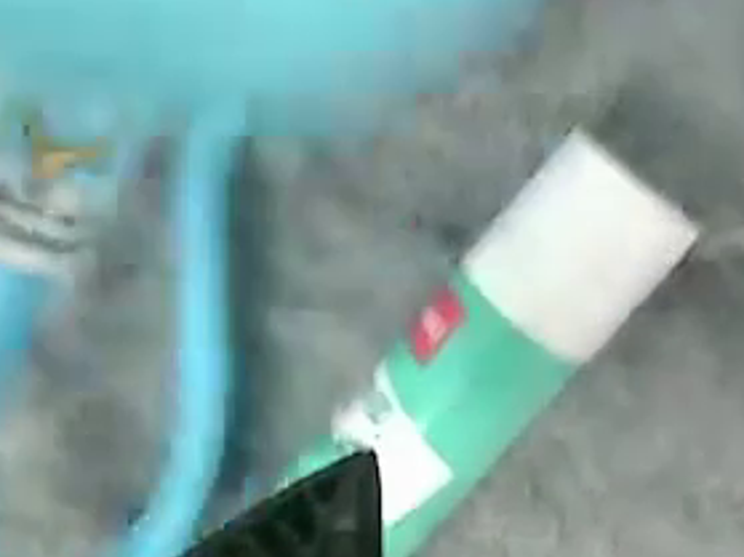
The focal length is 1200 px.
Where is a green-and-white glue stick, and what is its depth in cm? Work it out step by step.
Location: (585, 241)
Edges: (430, 302), (546, 404)
Size in pixels = √((546 - 430)² + (404 - 302)²) = 154 px
Real size ≈ 2.0 cm
Distance = focal length · real size / size in pixels = 1200 · 2.0 / 154 = 15.6 cm
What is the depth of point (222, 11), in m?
0.15
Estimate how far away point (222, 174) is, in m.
0.16
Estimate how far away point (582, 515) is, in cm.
17.1
